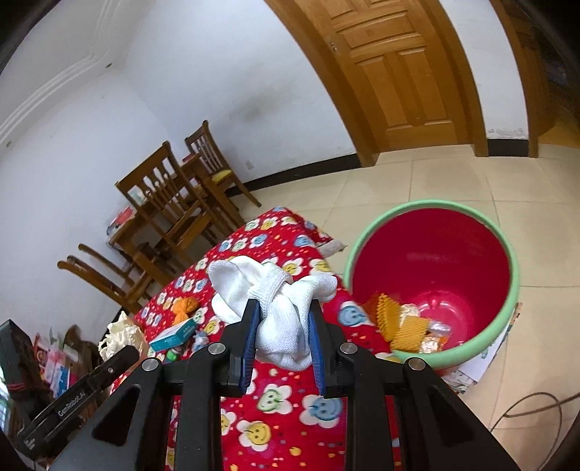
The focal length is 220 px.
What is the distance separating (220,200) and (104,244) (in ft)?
5.03

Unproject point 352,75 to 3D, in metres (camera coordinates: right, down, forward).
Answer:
(0.482, -1.227, 1.191)

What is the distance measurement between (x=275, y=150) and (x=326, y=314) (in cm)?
189.3

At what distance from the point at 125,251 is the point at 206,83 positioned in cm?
159.2

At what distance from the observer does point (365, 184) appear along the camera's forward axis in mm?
1408

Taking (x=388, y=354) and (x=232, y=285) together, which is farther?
(x=388, y=354)

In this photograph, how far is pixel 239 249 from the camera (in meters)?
0.44

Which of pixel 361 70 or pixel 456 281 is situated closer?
pixel 456 281

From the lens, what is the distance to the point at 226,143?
6.745ft

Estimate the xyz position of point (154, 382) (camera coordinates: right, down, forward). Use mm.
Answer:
(-42, 43, 53)

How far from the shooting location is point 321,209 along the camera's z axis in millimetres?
1478

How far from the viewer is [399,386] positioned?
60 mm

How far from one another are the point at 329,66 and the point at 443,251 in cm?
145.9

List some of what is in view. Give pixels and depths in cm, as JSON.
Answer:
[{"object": "white knitted cloth", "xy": [279, 308], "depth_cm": 11.1}]

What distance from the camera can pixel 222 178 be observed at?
165.8 centimetres

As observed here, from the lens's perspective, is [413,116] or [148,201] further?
[413,116]

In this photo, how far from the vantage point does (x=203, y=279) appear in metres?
0.43

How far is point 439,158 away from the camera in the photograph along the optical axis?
115.7 cm
